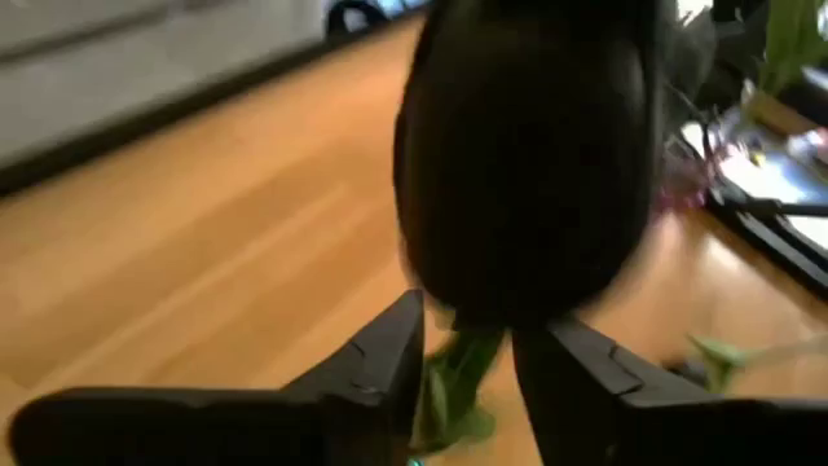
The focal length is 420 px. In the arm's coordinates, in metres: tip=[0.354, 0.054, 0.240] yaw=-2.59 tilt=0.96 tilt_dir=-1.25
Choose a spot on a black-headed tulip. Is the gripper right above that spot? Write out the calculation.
Black-headed tulip: pixel (519, 154)
Going straight down, the gripper lands at: (456, 309)
Gap right in the picture ≈ -0.009 m (measured parallel to the ground, though from here the point appears right of the landing spot)
Gap up in the picture ≈ 0.007 m
Picture right, in the arm's axes = (cos(yaw), sin(yaw)) = (cos(-2.59), sin(-2.59)) = (-0.852, -0.524)
Picture up, in the arm's axes = (-sin(yaw), cos(yaw)) = (0.524, -0.852)
Move = gap right · picture right + gap up · picture up = -0.009 · (-0.852, -0.524) + 0.007 · (0.524, -0.852) = (0.011, -0.001) m
Target = tip + move = (0.354, 0.054) + (0.011, -0.001) = (0.365, 0.053) m
Length of the move = √(0.011² + (-0.001)²) = 0.011 m
Lined up (within 0.02 m)? 0.011 < 0.02, so yes
